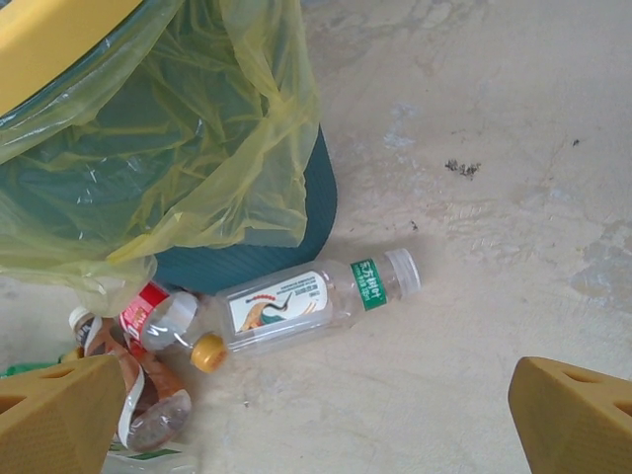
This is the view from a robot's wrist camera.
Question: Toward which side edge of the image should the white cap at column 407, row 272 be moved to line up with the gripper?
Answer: left

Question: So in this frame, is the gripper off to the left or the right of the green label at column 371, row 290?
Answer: left

